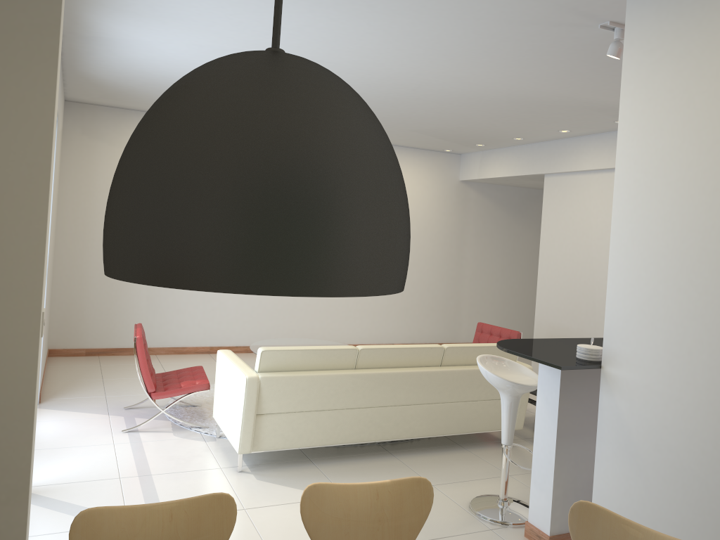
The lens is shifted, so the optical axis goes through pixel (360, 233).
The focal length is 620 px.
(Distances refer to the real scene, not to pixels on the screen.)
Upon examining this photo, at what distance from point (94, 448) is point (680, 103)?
463 cm

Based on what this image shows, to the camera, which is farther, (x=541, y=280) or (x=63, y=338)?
(x=541, y=280)

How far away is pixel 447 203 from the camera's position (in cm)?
1009

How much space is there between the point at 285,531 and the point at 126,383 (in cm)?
369

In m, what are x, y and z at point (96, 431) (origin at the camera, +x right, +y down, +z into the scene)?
(-2.20, 1.65, 5.20)

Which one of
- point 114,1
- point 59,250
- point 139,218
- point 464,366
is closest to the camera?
point 139,218

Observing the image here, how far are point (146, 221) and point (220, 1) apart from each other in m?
3.28

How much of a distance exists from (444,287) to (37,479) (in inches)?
274

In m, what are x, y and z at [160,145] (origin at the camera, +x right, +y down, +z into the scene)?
(-0.33, -0.14, 1.02)

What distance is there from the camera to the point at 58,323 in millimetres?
7764

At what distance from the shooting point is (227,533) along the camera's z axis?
6.84 feet

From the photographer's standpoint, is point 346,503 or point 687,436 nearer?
point 346,503

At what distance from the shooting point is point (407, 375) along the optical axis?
4.94 meters

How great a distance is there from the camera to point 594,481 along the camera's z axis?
10.5ft

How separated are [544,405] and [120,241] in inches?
130

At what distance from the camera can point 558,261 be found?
812cm

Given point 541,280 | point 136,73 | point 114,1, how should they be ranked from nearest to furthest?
1. point 114,1
2. point 136,73
3. point 541,280

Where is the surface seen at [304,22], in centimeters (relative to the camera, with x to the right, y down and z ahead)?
(-38, -142, 419)

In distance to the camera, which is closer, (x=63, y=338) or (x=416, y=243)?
(x=63, y=338)

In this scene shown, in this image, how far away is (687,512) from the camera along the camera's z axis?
2.73 meters

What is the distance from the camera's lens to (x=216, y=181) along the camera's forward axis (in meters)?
0.97

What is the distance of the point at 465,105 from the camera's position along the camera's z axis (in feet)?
21.1

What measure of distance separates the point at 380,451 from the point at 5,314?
11.5 ft
